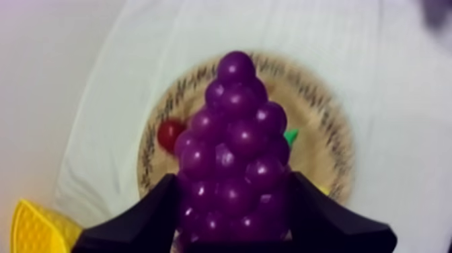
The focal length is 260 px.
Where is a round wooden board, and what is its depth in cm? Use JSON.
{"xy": [329, 128], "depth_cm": 32.6}
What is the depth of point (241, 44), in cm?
41.5
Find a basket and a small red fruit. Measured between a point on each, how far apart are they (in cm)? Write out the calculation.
Basket: at (31, 228), depth ≈ 42.4 cm
Small red fruit: at (169, 132), depth ≈ 36.8 cm
Offset across the image ≈ 41.1 cm
Depth offset = 42.4 − 36.8 = 5.6 cm
Distance = √(offset across the image² + depth offset²) = √(41.1² + 5.6²) = 41.5 cm
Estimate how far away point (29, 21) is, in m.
0.37
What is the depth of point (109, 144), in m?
0.47
